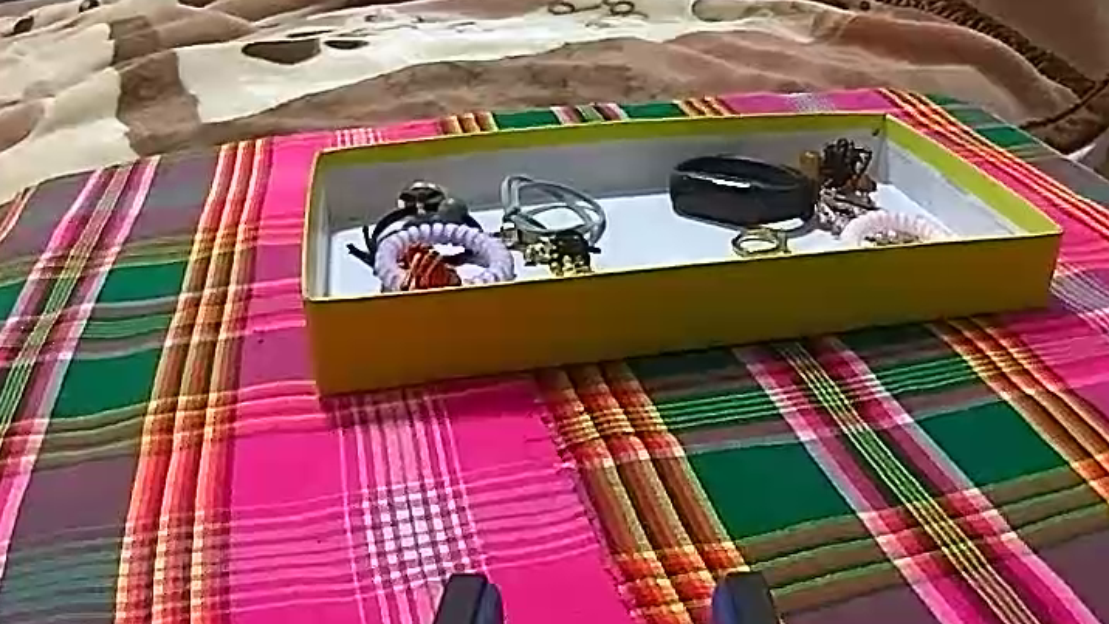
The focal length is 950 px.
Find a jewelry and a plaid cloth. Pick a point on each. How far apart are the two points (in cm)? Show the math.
Jewelry: pixel (474, 253), depth ≈ 37.4 cm
Plaid cloth: pixel (104, 567), depth ≈ 22.3 cm
Difference in the image plane ≈ 12.6 cm
Depth difference = 37.4 - 22.3 = 15.1 cm
Straight-line distance = √(difference in the image plane² + depth difference²) = √(12.6² + 15.1²) = 19.7 cm
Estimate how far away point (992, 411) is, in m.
0.295
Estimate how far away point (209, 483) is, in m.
0.255
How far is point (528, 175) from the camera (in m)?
0.433
